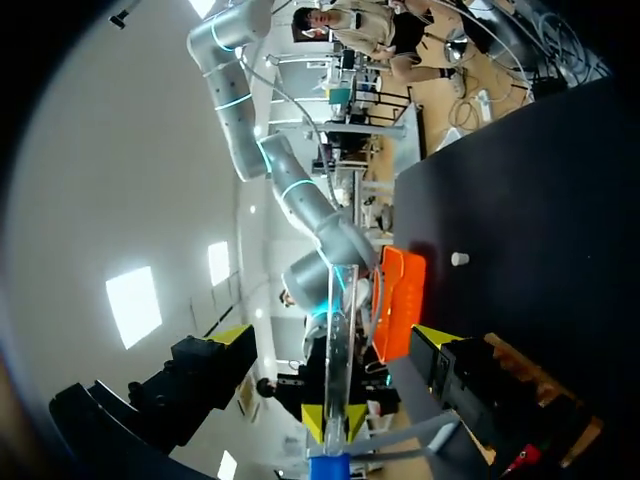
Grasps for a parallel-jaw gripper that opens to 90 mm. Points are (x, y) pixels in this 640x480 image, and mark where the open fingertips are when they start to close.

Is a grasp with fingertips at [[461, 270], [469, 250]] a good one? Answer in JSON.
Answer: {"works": true}

